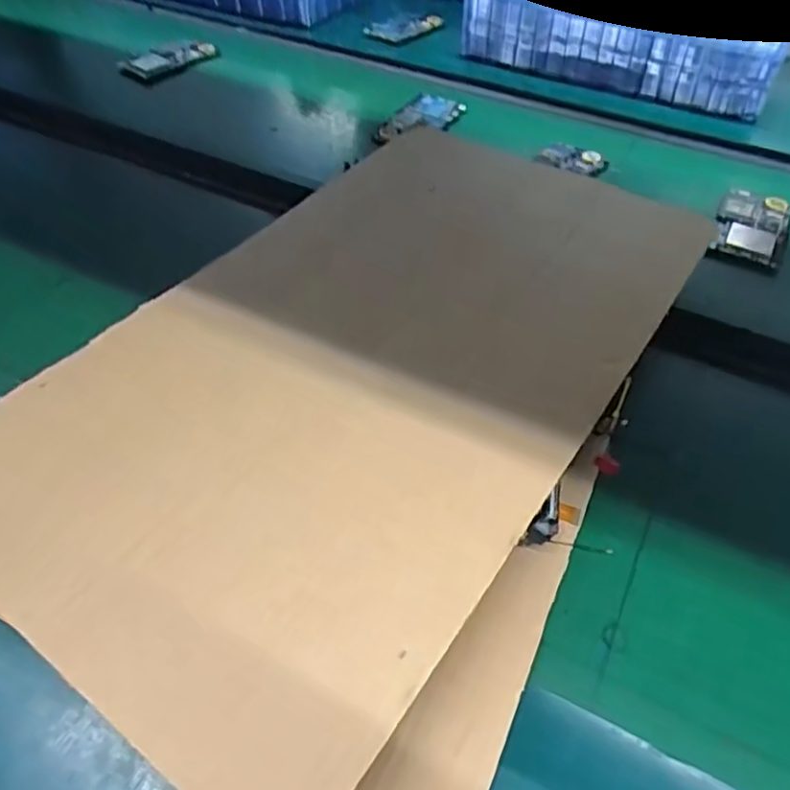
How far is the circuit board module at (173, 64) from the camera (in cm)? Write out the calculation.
Opposite edges: (125, 76), (209, 42)
Physical span ~ 11.0 cm
Span in the image = sqrt((209 - 125)**2 + (76 - 42)**2) = 91 px
Focal length ~ 640 px
Distance from the camera = focal length * physical span / span in the image = 640 * 11.0 / 91 = 77.4 cm
